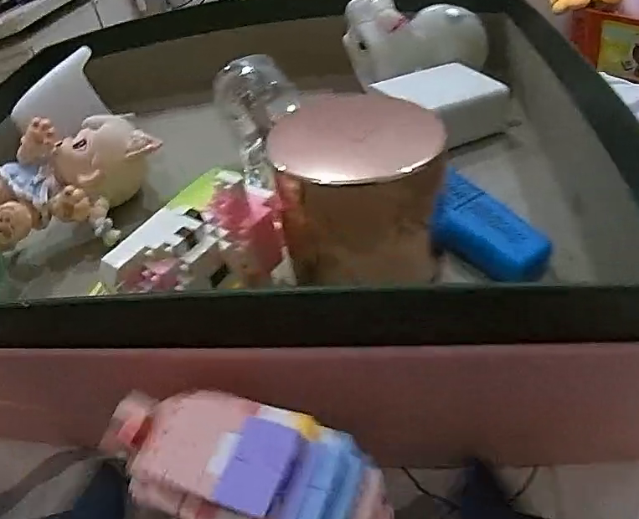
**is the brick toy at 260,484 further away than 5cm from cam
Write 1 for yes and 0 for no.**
1

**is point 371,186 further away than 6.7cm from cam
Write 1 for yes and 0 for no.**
1

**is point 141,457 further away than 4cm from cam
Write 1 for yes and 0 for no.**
1

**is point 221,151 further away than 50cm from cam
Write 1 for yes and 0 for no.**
0

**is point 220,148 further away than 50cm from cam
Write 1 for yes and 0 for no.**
0

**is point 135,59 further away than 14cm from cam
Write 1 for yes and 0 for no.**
1

